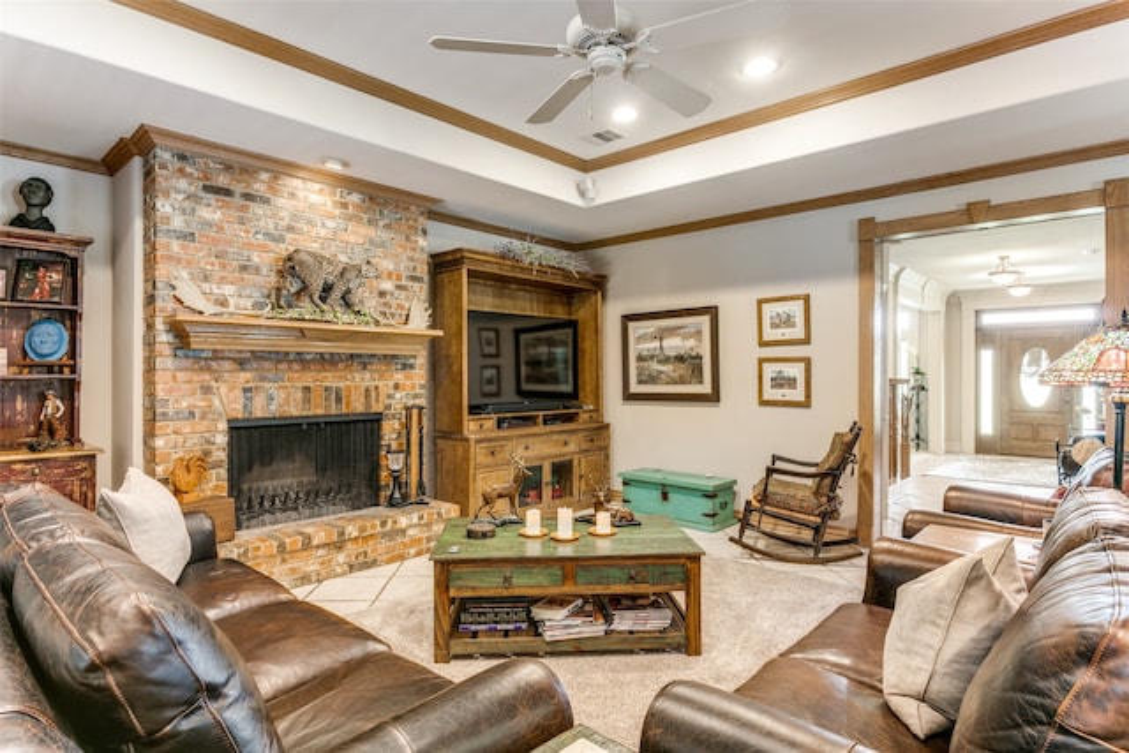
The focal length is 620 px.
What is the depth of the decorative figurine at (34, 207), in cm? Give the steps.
Endpoints: (33, 176), (33, 230)
True span ≈ 30.3 cm
Span in the image = 230 - 176 = 54 px
Distance = focal length * true span / span in the image = 620 * 30.3 / 54 = 347.9 cm
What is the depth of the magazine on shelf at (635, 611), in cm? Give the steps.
Endpoints: (608, 615), (673, 613)
True span ≈ 29.5 cm
Span in the image = sqrt((673 - 608)^2 + (615 - 613)^2) = 65 px
Distance = focal length * true span / span in the image = 620 * 29.5 / 65 = 281.4 cm
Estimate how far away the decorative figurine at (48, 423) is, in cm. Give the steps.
Endpoints: (52, 389), (37, 451)
True span ≈ 36.2 cm
Span in the image = sqrt((52 - 37)^2 + (451 - 389)^2) = 64 px
Distance = focal length * true span / span in the image = 620 * 36.2 / 64 = 350.7 cm
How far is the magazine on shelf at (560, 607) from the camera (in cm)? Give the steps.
Endpoints: (530, 607), (583, 605)
True span ≈ 23.8 cm
Span in the image = sqrt((583 - 530)^2 + (607 - 605)^2) = 53 px
Distance = focal length * true span / span in the image = 620 * 23.8 / 53 = 278.4 cm
